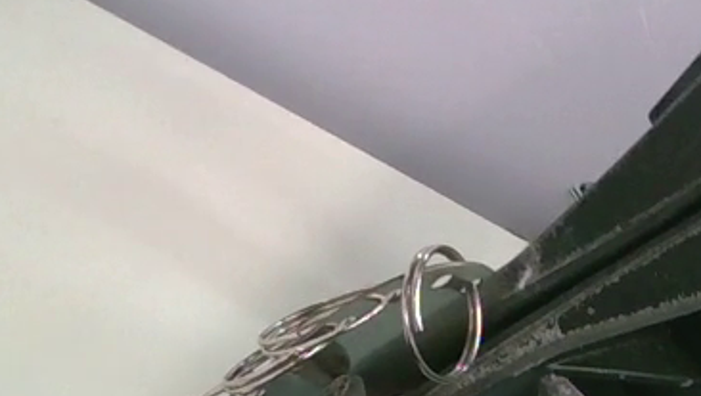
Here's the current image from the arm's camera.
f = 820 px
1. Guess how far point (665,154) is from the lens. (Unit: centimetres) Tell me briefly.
The camera is separated from point (665,154) by 16.2 cm.
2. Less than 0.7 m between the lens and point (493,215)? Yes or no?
No
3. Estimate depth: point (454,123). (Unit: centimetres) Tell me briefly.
The range from the camera to point (454,123) is 91.6 cm.
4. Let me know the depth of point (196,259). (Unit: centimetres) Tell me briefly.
Measured from the camera, point (196,259) is 68.1 cm away.
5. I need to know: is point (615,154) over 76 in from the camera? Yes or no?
No
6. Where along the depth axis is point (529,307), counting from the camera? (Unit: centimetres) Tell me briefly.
Point (529,307) has a depth from the camera of 16.1 cm.
